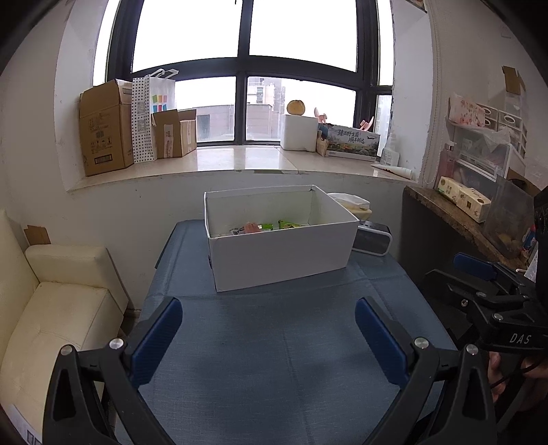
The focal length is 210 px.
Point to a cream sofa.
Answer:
(58, 301)

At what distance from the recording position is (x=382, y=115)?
0.910 m

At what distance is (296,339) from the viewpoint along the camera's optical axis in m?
0.300

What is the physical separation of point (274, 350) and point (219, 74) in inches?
47.01

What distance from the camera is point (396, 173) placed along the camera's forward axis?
0.773m

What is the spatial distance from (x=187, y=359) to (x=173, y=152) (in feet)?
2.653

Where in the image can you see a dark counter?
(455, 219)

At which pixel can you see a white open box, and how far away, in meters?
[281,255], 0.368 meters

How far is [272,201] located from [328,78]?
3.071 ft

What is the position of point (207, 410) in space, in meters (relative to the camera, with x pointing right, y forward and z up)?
(-0.081, 0.192, -0.223)

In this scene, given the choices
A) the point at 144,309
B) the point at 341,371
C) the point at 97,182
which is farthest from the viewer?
the point at 97,182

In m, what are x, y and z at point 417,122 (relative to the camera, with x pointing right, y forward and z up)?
(0.635, 0.640, 0.494)

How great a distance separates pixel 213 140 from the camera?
1.061 m

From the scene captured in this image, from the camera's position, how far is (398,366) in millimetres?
60

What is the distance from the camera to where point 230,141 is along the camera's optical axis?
1066mm

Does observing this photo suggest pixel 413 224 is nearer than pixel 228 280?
No

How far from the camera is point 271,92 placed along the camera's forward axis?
0.956m

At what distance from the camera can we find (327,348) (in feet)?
0.933

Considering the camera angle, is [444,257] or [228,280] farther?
[444,257]

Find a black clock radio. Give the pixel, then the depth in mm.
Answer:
[373,237], 470 mm

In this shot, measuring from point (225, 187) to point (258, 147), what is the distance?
493 mm

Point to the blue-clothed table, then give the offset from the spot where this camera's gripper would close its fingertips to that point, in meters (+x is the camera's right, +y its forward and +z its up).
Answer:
(274, 342), offset (0.006, 0.163, -0.126)
